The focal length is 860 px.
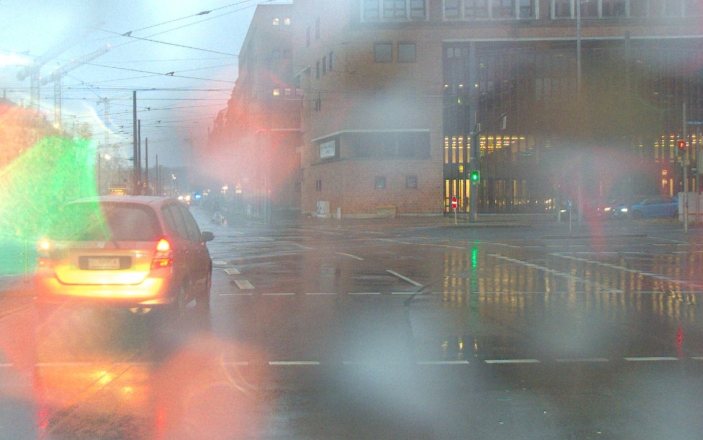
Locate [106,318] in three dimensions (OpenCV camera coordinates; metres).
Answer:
(-2.63, 1.00, 9.31)

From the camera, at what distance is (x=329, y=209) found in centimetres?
7118

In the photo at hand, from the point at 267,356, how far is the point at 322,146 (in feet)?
222

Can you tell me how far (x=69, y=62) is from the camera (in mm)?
11022

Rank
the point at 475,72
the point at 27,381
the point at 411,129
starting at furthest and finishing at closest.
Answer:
the point at 411,129, the point at 475,72, the point at 27,381

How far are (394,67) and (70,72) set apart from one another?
56508 millimetres

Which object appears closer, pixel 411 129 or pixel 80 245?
pixel 80 245

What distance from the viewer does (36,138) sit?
11005 mm

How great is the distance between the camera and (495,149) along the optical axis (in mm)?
64817

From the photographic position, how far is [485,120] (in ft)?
214

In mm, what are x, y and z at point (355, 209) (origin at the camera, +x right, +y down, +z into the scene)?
(335, -778, 66809)

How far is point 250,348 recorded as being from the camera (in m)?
8.96

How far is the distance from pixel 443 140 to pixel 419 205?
5102mm

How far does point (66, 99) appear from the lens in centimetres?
941

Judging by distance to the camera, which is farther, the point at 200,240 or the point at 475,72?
the point at 475,72

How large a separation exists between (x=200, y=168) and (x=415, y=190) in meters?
57.5

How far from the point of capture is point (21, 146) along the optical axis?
10.9 m

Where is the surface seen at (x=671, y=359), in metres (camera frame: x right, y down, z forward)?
(3.10, 1.28, 8.35)

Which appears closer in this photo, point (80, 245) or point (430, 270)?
point (80, 245)

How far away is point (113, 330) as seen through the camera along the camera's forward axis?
30.5 ft

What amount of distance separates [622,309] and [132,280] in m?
35.7

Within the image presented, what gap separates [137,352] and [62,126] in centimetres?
342

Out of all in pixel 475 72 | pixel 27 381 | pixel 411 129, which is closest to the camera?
pixel 27 381
